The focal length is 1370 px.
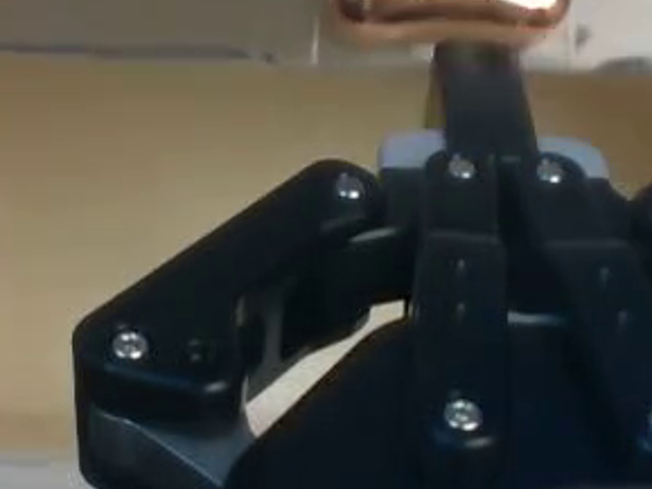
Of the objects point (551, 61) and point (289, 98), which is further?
point (289, 98)

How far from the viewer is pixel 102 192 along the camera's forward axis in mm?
518

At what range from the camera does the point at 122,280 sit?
516 mm

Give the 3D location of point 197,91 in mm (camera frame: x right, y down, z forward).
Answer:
(-49, -58, 524)

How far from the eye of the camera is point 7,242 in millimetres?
514

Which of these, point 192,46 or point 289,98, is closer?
point 192,46

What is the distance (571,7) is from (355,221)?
10.3 centimetres

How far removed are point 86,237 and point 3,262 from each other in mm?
33

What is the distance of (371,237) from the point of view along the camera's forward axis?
18.6 cm

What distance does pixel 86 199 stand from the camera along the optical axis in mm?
517

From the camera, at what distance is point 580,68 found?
0.268m

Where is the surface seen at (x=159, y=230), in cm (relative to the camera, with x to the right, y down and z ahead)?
(-6.3, -0.5, 51.8)

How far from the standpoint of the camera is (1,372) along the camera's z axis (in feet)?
1.666

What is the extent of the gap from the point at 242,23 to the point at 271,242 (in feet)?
0.312

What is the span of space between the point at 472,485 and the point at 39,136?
0.403 meters

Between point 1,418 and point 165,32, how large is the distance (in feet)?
0.894

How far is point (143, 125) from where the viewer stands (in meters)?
0.521

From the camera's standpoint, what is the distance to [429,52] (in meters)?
0.264

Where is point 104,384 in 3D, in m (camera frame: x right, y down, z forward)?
(-0.026, 0.016, 0.157)

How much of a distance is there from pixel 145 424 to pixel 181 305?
1.6 cm
